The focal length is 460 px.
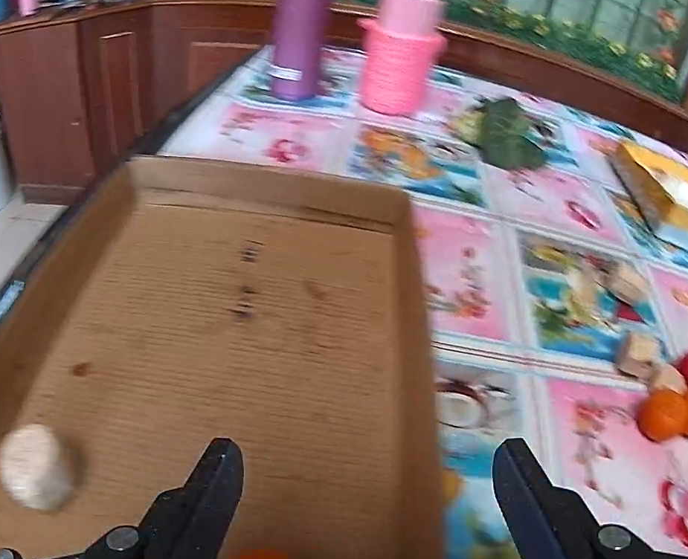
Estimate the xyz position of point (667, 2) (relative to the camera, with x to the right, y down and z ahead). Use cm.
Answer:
(103.1, -95.6, 101.5)

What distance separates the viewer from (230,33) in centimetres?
121.9

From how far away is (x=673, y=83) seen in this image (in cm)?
115.2

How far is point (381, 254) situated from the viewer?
1.015 feet

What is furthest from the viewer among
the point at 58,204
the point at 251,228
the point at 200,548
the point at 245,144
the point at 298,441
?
the point at 58,204

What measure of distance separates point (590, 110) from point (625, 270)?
1204 millimetres

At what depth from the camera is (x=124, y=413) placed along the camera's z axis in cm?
19.5

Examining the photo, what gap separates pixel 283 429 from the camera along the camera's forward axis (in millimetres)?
203

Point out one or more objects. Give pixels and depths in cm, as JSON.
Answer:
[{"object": "pink knitted sleeve", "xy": [399, 47], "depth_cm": 44.0}, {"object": "shallow brown cardboard tray", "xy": [416, 299], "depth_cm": 24.2}]

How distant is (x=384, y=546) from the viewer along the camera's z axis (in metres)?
0.167

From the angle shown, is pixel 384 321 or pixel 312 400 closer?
pixel 312 400

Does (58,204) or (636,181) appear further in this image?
(58,204)

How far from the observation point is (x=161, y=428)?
19.3 centimetres

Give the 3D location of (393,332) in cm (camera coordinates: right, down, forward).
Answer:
(2.8, 3.0, 25.7)

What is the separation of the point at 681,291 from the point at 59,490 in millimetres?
485

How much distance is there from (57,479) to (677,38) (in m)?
1.790

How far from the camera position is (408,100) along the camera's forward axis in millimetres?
489

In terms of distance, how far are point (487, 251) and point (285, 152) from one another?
199mm
